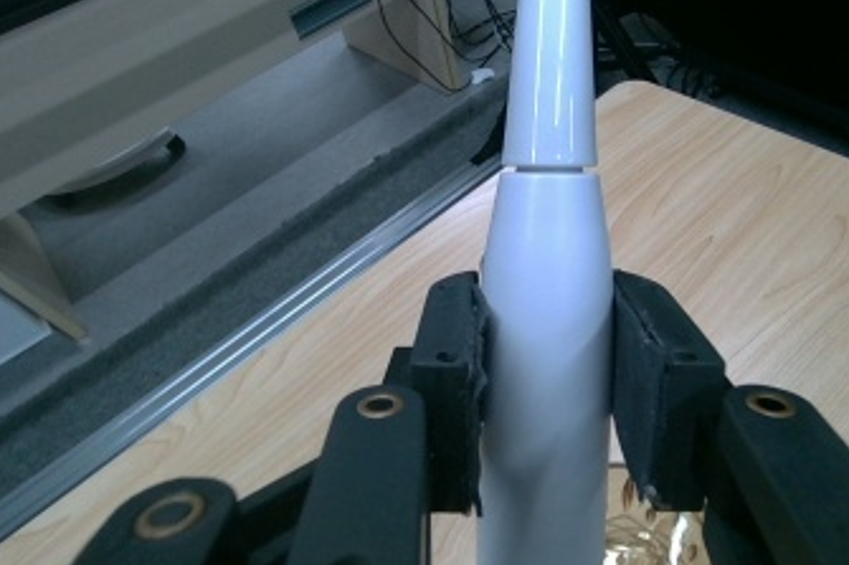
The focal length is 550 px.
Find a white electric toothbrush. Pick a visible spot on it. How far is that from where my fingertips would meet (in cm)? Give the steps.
Where the fingertips would meet: pixel (534, 323), depth: about 11.4 cm
White electric toothbrush: pixel (548, 267), depth: about 9.0 cm
Ahead = object depth - fingertip depth = 9.0 - 11.4 = -2.4 cm
Right of the fingertips: about 0.1 cm
Down from the fingertips: about -1.1 cm
Distance = sqrt(ahead^2 + right^2 + down^2) = sqrt((-2.4)^2 + 0.1^2 + (-1.1)^2) = 2.6 cm
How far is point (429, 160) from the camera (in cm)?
148.3
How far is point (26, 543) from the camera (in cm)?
34.3
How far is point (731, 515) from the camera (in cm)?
7.0
